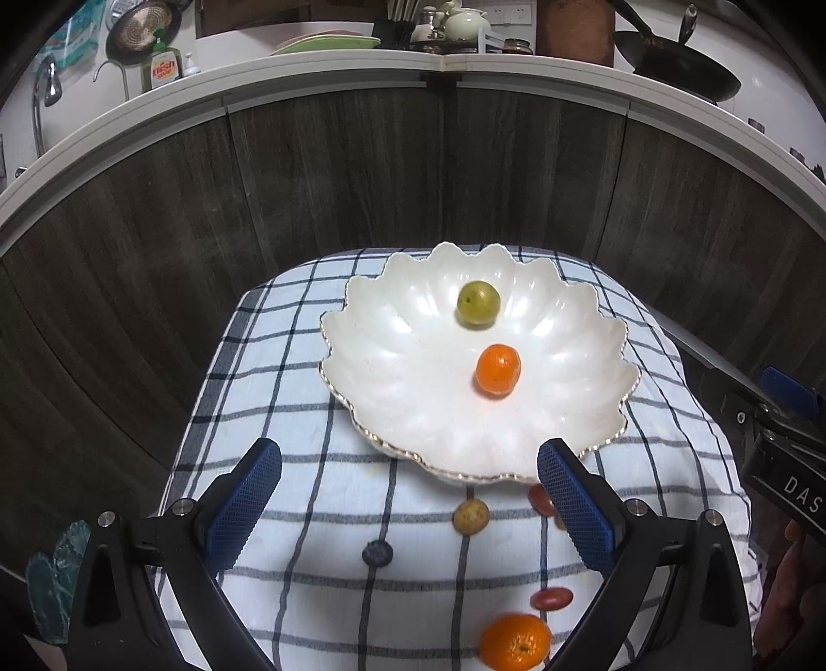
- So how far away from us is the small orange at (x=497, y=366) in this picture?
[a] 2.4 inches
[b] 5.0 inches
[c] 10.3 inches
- c
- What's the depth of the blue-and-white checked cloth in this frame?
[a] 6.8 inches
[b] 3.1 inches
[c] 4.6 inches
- a
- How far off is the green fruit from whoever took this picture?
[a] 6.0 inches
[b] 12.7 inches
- b
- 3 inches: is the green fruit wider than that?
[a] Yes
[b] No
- b
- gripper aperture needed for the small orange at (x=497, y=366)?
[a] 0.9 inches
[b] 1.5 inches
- b
